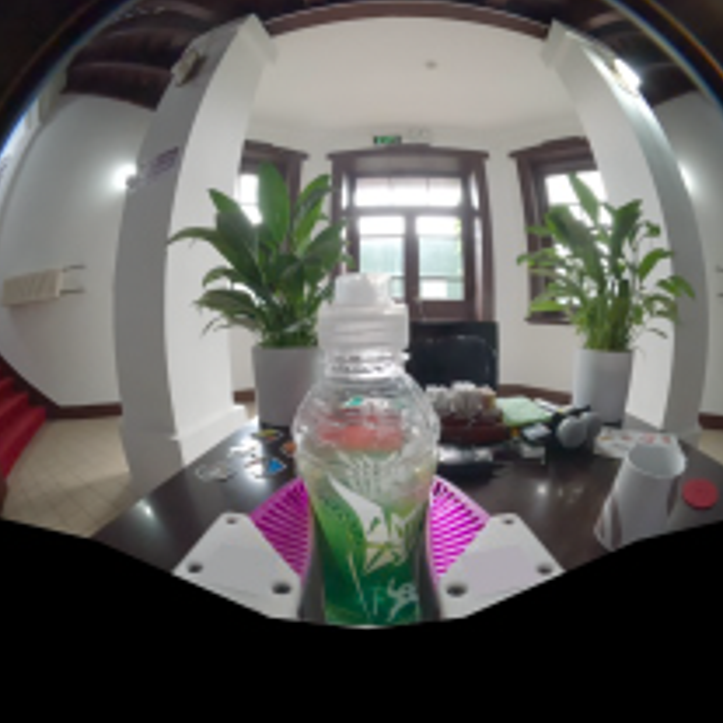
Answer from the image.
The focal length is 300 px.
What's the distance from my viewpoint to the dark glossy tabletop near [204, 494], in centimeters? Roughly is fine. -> 33 cm.
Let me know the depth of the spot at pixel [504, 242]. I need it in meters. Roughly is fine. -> 3.06 m.
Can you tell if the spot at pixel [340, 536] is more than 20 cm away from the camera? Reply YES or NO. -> NO.
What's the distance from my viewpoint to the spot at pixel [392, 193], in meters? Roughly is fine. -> 3.52 m.
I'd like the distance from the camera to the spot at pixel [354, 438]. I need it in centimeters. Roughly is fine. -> 11 cm.
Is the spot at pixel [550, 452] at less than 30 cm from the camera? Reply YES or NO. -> NO.
